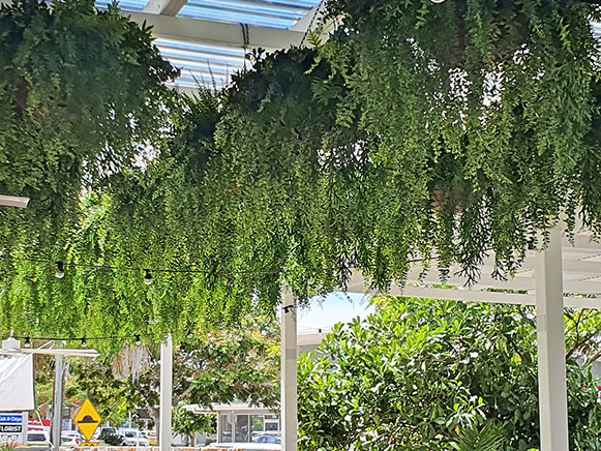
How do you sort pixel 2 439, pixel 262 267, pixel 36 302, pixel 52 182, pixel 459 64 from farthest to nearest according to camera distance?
pixel 2 439 → pixel 36 302 → pixel 262 267 → pixel 52 182 → pixel 459 64

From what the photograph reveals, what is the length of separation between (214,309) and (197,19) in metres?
1.91

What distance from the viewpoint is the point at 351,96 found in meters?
3.60

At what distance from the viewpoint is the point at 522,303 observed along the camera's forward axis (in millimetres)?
10144

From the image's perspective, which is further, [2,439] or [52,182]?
[2,439]

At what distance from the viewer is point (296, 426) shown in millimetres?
8759

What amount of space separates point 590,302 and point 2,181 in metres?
8.09

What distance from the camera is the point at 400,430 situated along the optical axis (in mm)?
11397

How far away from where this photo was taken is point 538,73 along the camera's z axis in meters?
3.31

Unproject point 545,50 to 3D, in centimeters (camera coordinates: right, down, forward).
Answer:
(71, -50, 323)

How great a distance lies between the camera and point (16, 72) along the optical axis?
12.0 ft

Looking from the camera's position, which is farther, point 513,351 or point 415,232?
point 513,351

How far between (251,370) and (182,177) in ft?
46.9

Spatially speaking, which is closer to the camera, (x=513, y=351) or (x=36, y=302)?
(x=36, y=302)

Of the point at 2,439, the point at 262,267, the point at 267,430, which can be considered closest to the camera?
the point at 262,267

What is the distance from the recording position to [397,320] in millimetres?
12486

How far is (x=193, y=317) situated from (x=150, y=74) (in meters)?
2.85

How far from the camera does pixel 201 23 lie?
193 inches

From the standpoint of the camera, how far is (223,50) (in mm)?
5445

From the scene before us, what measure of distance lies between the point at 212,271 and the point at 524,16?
2495 mm

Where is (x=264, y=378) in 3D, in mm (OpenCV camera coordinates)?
(-601, 2533, 18332)

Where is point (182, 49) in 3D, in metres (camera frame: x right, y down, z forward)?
(-0.58, -0.86, 5.47)

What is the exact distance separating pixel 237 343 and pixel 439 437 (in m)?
7.17
